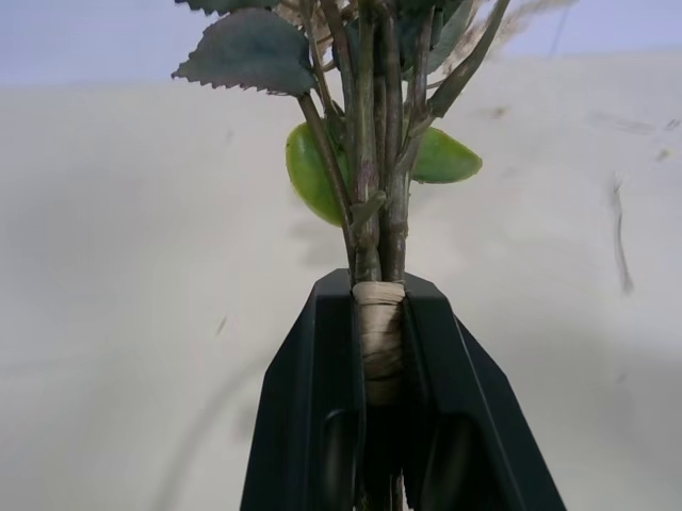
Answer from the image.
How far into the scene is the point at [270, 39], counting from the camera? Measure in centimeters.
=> 9.6
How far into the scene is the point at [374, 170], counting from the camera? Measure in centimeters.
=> 8.9
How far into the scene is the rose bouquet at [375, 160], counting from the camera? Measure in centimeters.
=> 9.0
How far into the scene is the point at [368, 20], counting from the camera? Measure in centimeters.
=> 9.2
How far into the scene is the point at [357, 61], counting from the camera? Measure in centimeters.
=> 9.3
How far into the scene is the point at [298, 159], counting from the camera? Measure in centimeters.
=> 10.6
